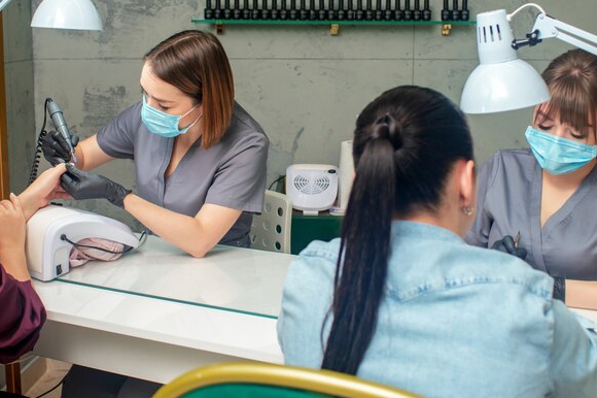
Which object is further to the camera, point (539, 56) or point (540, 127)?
point (539, 56)

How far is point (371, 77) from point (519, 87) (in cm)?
233

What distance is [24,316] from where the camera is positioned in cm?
161

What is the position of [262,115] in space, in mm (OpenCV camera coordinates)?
(-180, -419, 3768)

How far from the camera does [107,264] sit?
2.03 metres

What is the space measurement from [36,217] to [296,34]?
206 cm

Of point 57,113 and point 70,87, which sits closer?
point 57,113

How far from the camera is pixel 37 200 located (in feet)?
6.44

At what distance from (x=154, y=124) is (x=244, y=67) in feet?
5.24

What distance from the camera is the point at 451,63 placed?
3669 millimetres

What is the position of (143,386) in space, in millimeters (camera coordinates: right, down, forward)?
(-413, 498, 1992)

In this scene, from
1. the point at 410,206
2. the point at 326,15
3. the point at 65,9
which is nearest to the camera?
the point at 410,206

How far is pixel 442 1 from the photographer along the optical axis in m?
3.62

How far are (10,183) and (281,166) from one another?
130 centimetres

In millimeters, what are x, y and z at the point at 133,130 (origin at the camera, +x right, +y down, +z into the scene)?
(-547, -227, 2466)

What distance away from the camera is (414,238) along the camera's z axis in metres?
1.13

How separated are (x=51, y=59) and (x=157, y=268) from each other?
2112 millimetres

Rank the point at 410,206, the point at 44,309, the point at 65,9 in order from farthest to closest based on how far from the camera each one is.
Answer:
the point at 65,9 → the point at 44,309 → the point at 410,206

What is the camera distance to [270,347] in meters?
1.55

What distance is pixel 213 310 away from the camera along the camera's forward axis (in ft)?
5.65

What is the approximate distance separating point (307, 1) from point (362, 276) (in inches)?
109

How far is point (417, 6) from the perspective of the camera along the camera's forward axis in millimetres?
3551
